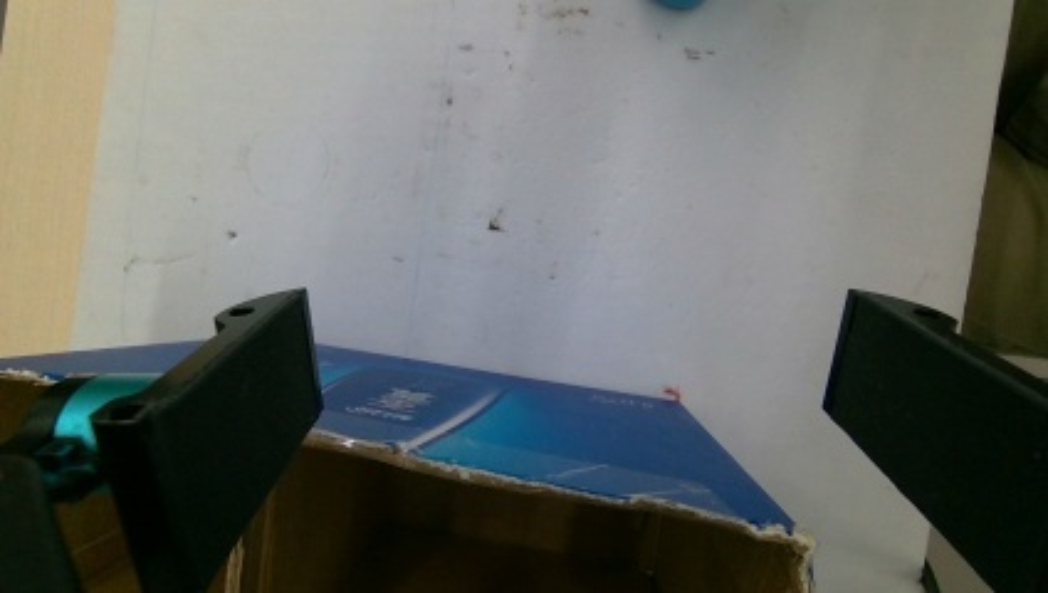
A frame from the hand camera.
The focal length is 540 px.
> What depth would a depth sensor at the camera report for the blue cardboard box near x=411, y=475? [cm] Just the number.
30.2
